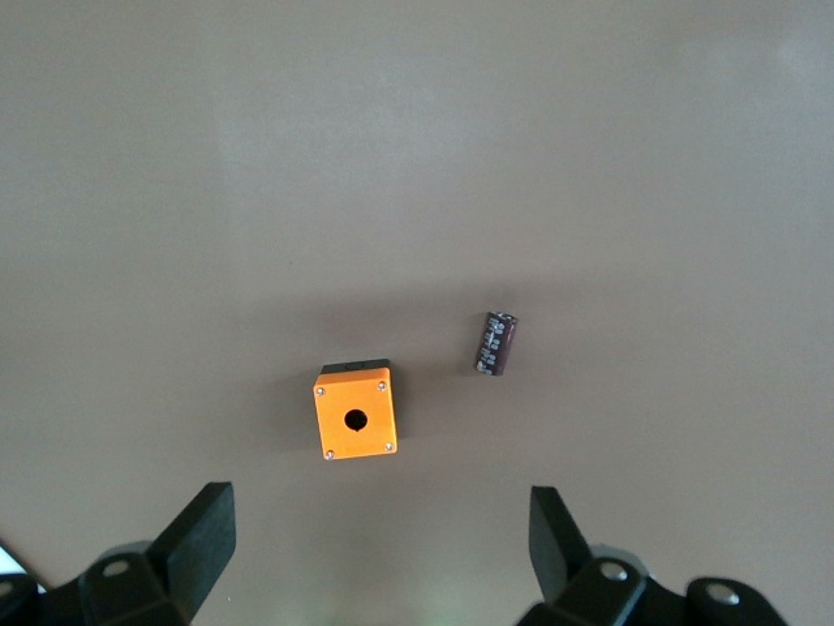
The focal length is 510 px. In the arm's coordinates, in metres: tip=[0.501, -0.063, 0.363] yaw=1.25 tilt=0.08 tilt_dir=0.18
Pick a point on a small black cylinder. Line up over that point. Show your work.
Small black cylinder: at (499, 331)
Where the gripper would land: (391, 306)
Error right in the image ≈ 0.109 m
Error up in the image ≈ -0.025 m
Image right, in the arm's axes = (cos(yaw), sin(yaw)) = (cos(1.25), sin(1.25)) = (0.315, 0.949)
Image up, in the arm's axes = (-sin(yaw), cos(yaw)) = (-0.949, 0.315)
Move = error right × image right + error up × image up = 0.109 × (0.315, 0.949) + (-0.025) × (-0.949, 0.315) = (0.058, 0.096) m
Goal = tip + move = (0.501, -0.063) + (0.058, 0.096) = (0.559, 0.033) m
Length of the move = √(0.058² + 0.096²) = 0.112 m
Lined up to begin with (within 0.02 m)? 0.112 ≥ 0.02, so no
